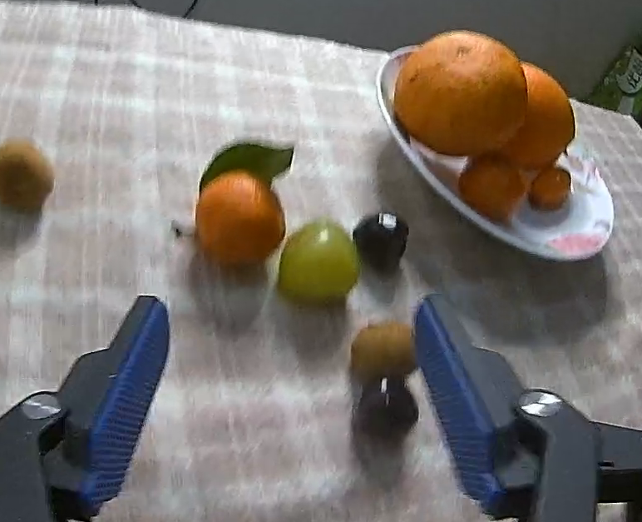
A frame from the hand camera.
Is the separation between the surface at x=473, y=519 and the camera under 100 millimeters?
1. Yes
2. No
2.
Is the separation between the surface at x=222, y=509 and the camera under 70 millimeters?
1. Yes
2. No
2.
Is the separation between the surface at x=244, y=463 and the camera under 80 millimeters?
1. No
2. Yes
1.
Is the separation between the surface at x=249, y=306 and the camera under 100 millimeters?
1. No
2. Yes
1.
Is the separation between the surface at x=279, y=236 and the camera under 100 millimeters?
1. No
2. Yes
1.
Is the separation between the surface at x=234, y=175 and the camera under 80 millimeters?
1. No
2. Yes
1.
